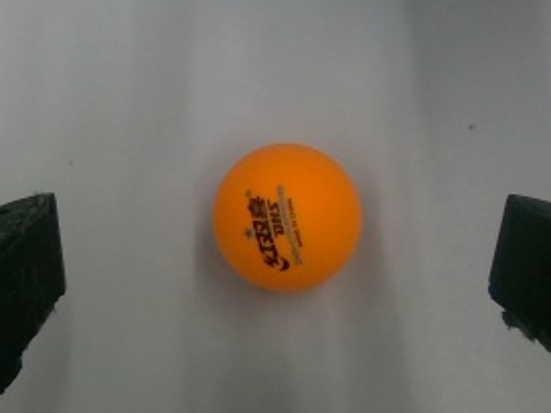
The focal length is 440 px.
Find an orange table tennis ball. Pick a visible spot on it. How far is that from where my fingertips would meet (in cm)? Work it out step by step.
Where the fingertips would meet: at (274, 209), depth ≈ 11.4 cm
Orange table tennis ball: at (286, 205), depth ≈ 10.6 cm
Ahead = object depth - fingertip depth = 10.6 - 11.4 = -0.8 cm
Right of the fingertips ≈ 0.2 cm
Down from the fingertips ≈ -0.1 cm
Straight-line distance = √(ahead² + right² + down²) = √((-0.8)² + 0.2² + (-0.1)²) = 0.8 cm
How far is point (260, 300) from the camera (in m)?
0.142
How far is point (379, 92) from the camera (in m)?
0.151
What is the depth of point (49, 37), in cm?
17.4
